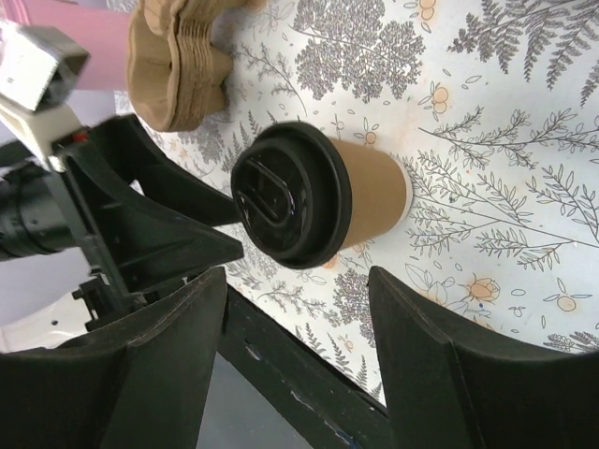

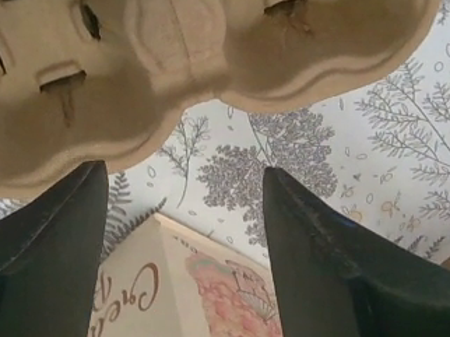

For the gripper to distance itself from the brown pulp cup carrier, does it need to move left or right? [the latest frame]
Right
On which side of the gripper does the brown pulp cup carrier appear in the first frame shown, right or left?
Left
